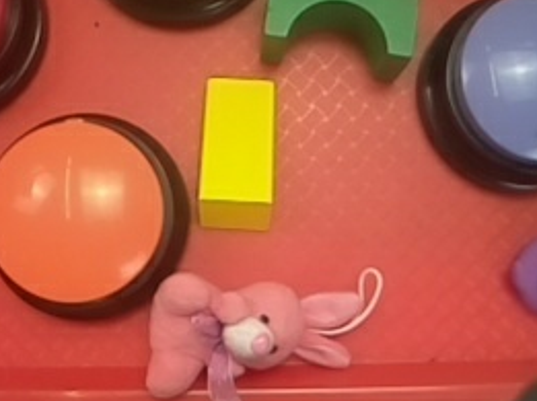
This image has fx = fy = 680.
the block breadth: 3.1 centimeters
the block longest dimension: 6.4 centimeters
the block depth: 27.8 centimeters
